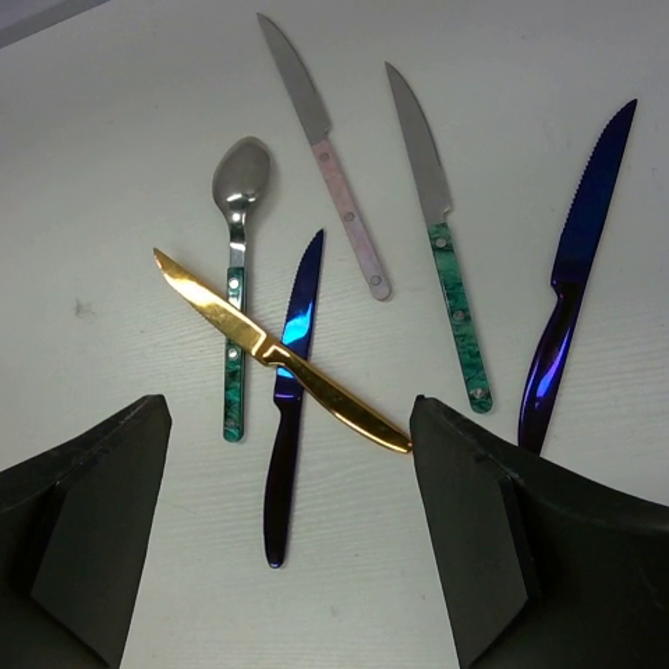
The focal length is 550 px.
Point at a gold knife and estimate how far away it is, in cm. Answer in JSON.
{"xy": [225, 317], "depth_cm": 36.3}
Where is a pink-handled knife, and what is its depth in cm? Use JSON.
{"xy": [298, 84], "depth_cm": 38.0}
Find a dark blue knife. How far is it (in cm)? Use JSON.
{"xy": [587, 216], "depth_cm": 30.9}
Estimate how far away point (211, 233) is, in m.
0.387
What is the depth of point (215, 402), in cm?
36.8
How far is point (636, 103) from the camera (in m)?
0.310
